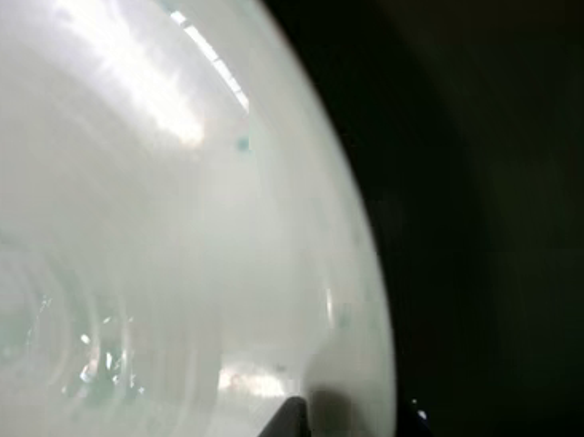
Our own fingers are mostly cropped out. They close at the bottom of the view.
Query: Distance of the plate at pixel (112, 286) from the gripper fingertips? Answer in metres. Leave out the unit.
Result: 0.05
